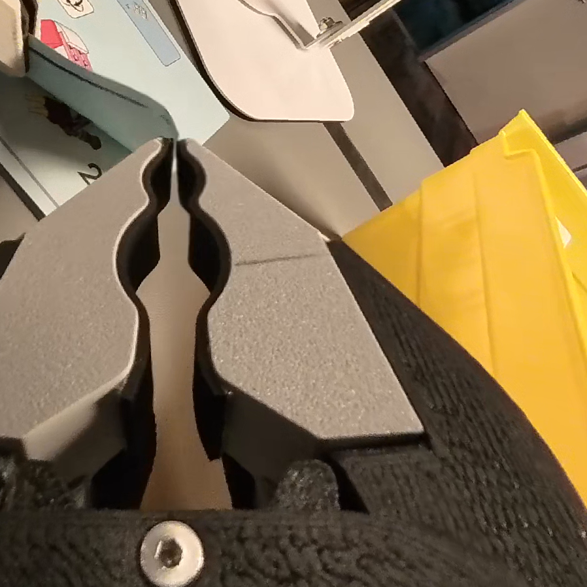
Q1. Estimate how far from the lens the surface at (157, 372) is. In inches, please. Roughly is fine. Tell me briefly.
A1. About 7 inches from the camera.

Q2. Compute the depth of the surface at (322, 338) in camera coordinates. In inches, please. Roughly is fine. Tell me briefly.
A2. Roughly 3 inches from the viewpoint.

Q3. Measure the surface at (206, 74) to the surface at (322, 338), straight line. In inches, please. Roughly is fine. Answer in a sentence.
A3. They're about 8 inches apart.

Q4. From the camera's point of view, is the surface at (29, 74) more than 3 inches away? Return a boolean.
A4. true

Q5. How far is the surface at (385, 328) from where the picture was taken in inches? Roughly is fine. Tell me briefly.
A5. Somewhere near 3 inches.

